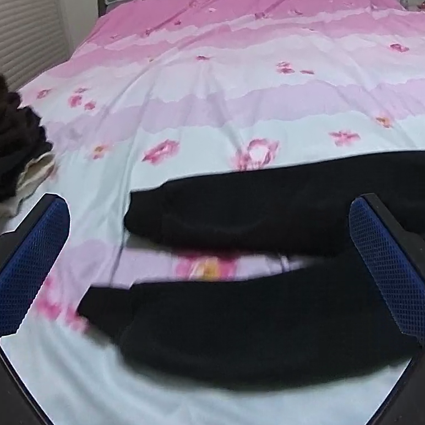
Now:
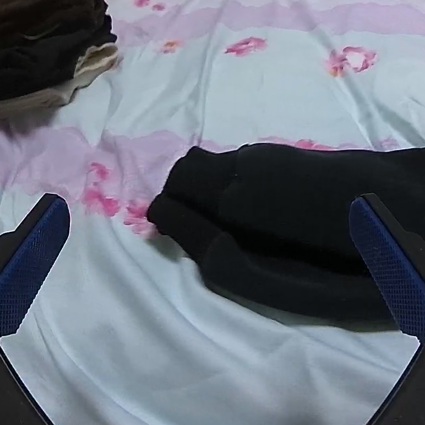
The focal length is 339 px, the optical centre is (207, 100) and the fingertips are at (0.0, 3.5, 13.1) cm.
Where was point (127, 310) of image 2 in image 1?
[72, 385]
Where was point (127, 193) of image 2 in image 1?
[67, 298]
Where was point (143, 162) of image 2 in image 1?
[78, 270]
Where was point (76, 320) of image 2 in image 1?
[39, 391]
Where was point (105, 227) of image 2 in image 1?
[51, 327]
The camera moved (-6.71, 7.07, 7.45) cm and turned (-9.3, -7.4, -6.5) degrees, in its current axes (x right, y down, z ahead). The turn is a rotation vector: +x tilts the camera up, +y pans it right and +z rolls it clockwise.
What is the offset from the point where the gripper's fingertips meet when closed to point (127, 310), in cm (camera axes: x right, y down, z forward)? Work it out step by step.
Same point in image 1: (72, 385)
Lens distortion: too large to triangulate
Depth by eye ~ 18.4 cm
Right of the camera ~ -5.2 cm
Down from the camera ~ 13.6 cm
From the fingertips = (right, down, depth) - fingertips = (-5.2, 13.6, 18.4) - (0.0, 3.5, 13.1) = (-5.2, 10.1, 5.3) cm
Between the fingers? no
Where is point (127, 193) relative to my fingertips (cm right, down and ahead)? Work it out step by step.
Same point in image 1: (67, 298)
Lens distortion: too large to triangulate
Depth by eye ~ 29.2 cm
Right of the camera ~ -7.2 cm
Down from the camera ~ 8.4 cm
From the fingertips = (right, down, depth) - fingertips = (-7.2, 8.4, 29.2) - (0.0, 3.5, 13.1) = (-7.2, 4.9, 16.1) cm
Between the fingers? no
